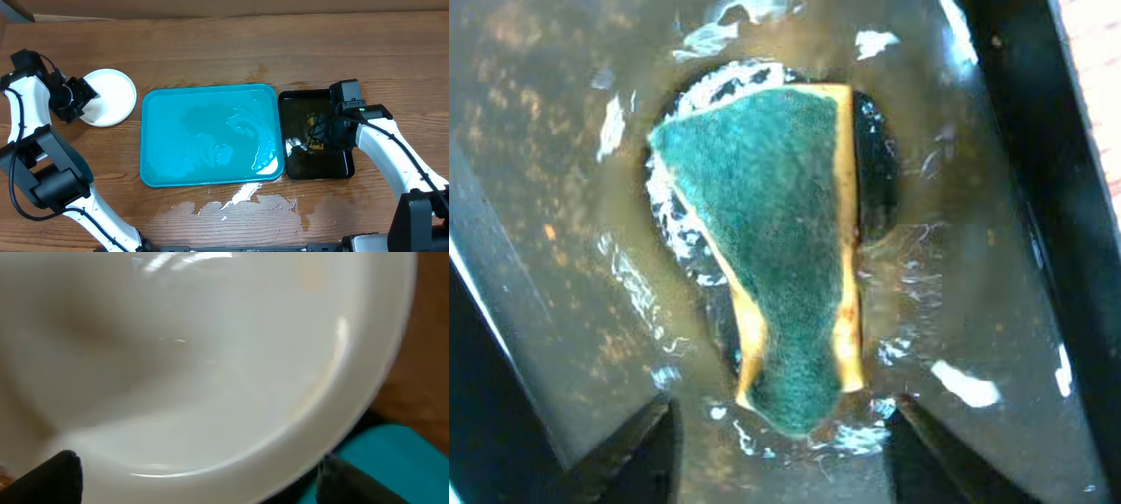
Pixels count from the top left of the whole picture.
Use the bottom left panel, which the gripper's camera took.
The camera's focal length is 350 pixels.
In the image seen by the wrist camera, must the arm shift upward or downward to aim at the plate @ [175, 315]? To line up on the plate @ [175, 315], the camera view shows the gripper should go up.
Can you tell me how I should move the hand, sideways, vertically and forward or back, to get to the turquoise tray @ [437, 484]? The move that takes the tool tip to the turquoise tray @ [437, 484], in its own frame, is 203 millimeters right, 159 millimeters down and 138 millimeters forward.
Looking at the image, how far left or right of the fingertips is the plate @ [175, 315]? Relative to the jaws, the side-to-side position of the plate @ [175, 315] is 10 millimeters left.
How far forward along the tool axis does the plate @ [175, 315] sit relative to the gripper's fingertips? Depth-wise, along the approach, the plate @ [175, 315] lies in front of the fingers by 75 millimeters.
